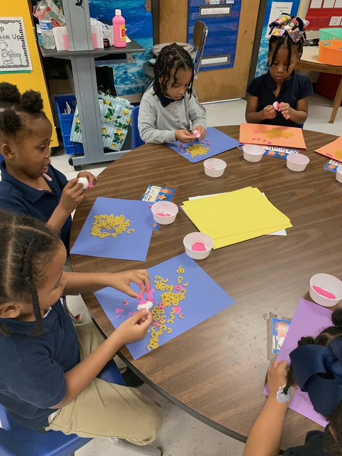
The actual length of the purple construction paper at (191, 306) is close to 0.28m.
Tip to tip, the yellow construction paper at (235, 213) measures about 0.30m.
